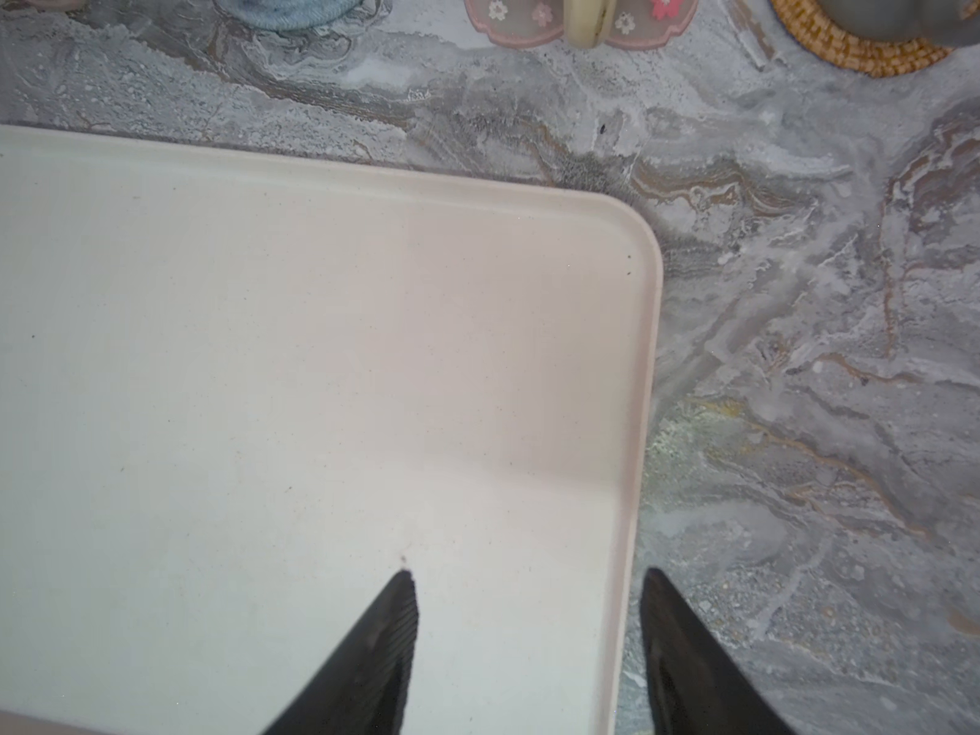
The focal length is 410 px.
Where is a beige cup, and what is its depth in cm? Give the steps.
Location: (589, 26)
Opposite edges: (564, 24), (611, 24)
Size in pixels = 611 - 564 = 47 px
Real size ≈ 1.8 cm
Distance from the camera = focal length · real size / size in pixels = 410 · 1.8 / 47 = 15.7 cm
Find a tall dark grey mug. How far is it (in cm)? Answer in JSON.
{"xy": [969, 32], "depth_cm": 15.0}
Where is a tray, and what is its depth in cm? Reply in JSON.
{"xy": [286, 378], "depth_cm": 20.2}
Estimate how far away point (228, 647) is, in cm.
19.3
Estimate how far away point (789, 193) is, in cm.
19.9
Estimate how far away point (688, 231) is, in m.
0.20
